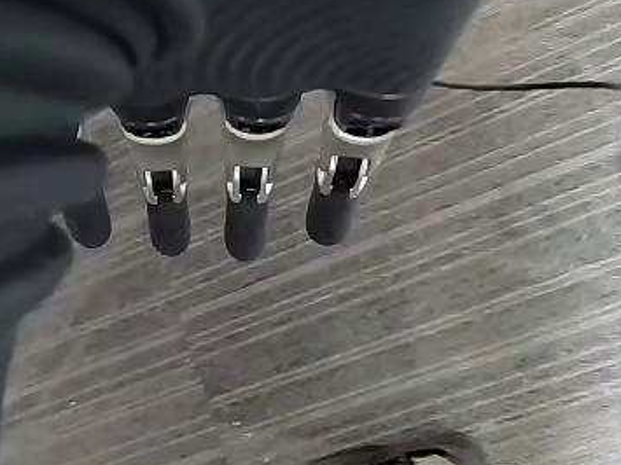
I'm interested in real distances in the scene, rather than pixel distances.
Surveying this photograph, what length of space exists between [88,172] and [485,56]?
655mm

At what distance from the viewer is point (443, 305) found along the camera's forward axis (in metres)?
0.630

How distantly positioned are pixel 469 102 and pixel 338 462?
1.332ft

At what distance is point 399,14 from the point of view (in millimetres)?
88

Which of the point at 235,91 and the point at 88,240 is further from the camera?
the point at 88,240

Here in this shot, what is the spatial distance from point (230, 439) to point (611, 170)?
0.486 m

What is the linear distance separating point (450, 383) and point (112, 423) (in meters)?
0.394

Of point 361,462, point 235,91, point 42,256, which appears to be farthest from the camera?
point 361,462

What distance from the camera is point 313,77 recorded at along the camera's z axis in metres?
0.097

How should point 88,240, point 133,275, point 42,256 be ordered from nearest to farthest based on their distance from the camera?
point 42,256
point 88,240
point 133,275

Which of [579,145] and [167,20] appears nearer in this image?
[167,20]

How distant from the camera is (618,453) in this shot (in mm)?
601

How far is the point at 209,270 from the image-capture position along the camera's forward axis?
2.134 ft

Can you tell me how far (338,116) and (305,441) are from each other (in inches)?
21.10

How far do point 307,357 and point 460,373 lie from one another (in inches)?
6.31

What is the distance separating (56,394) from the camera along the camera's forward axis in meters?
0.639

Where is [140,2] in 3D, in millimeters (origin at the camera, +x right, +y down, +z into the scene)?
(-19, -26, 65)

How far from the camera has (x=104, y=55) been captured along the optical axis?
0.065 m

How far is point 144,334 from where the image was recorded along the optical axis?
64.4cm

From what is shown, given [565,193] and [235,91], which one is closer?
[235,91]

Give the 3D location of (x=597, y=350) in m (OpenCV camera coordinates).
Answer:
(0.281, 0.123, 0.616)

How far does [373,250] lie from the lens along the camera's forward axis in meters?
0.642

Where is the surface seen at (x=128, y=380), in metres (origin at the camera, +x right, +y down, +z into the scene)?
(-0.220, 0.180, 0.637)
